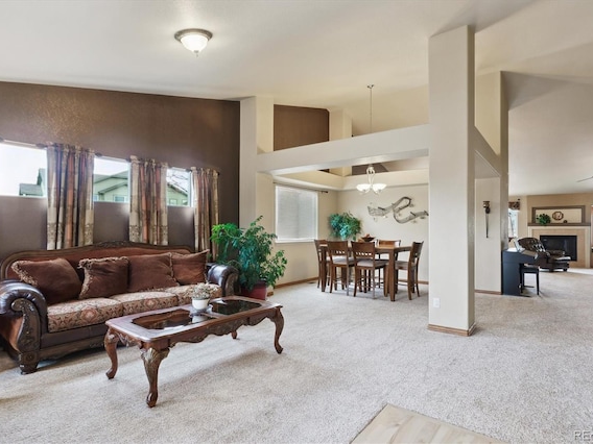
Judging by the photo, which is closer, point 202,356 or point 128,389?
point 128,389

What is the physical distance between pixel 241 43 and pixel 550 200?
501 inches

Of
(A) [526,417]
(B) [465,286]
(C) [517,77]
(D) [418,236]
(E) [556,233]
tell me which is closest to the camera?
(A) [526,417]

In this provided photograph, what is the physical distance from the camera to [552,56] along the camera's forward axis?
15.9 feet

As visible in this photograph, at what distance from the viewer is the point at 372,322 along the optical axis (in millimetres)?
4519

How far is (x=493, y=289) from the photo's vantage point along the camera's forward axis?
252 inches

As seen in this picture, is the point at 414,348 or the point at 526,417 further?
the point at 414,348

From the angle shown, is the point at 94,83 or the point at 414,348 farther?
the point at 94,83

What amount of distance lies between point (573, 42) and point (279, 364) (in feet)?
17.3

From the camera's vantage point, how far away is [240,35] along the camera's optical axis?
3752 millimetres

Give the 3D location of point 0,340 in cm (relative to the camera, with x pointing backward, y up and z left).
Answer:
(-373, -122, 305)

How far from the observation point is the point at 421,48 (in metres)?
4.53

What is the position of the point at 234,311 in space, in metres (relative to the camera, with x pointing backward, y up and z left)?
(-3.24, -0.81, 0.56)

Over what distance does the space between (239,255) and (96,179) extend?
2.17 metres

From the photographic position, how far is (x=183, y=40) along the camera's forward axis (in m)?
3.47

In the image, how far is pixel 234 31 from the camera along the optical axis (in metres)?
3.65

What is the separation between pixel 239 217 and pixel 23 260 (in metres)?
3.25

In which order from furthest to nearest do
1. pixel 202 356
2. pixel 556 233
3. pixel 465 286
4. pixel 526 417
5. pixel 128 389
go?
pixel 556 233 → pixel 465 286 → pixel 202 356 → pixel 128 389 → pixel 526 417

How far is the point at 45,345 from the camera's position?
10.4 feet

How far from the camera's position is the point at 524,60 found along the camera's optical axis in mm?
5115

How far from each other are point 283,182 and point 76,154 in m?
3.80

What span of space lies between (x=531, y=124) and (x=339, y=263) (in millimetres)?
4987

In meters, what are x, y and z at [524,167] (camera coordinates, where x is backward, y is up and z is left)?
(-9.31, 1.47, -6.14)
